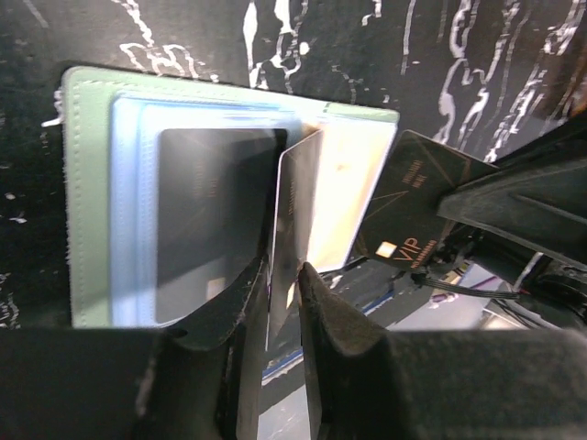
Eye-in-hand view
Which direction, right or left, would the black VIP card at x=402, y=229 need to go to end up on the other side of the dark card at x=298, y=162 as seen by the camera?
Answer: left
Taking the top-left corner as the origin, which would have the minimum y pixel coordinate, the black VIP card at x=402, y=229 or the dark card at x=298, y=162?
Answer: the dark card
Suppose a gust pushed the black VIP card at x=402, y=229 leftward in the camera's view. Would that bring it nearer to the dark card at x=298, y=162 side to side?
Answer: yes
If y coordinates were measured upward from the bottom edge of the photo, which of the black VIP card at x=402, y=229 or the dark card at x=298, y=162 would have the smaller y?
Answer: the black VIP card
